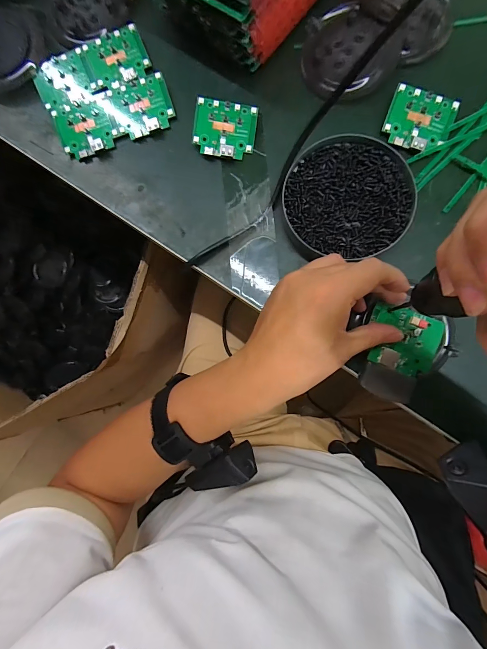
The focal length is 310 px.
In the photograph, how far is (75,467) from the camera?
29.2cm

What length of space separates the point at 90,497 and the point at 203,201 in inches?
11.97

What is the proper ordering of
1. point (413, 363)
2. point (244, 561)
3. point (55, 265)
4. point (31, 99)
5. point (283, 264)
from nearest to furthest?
1. point (244, 561)
2. point (413, 363)
3. point (283, 264)
4. point (31, 99)
5. point (55, 265)

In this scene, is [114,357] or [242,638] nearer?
[242,638]

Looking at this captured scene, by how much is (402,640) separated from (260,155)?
1.249 feet

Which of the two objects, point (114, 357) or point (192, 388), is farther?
point (114, 357)

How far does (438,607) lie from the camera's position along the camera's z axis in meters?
0.217

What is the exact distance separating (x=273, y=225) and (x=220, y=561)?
273mm

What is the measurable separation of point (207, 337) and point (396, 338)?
0.881ft

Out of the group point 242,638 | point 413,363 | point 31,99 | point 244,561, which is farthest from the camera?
point 31,99

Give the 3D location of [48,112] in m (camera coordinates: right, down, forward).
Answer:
(-0.201, -0.219, 0.317)

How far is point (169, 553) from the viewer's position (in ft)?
0.737

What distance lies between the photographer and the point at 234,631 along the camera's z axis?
0.172 m

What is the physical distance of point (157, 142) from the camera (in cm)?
31.5

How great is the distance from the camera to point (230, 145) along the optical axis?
29.4cm

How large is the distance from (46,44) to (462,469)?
1.744ft

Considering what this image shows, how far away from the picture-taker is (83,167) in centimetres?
31.6

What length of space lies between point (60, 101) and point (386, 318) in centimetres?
38.8

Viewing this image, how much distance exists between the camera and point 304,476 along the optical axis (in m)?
0.315

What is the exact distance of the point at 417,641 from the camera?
0.604 ft

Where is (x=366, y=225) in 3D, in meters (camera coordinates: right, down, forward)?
(0.109, -0.087, 0.271)

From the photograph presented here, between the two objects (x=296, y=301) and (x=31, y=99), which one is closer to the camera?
(x=296, y=301)

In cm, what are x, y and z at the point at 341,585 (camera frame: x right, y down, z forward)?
(6.9, 18.4, 21.6)
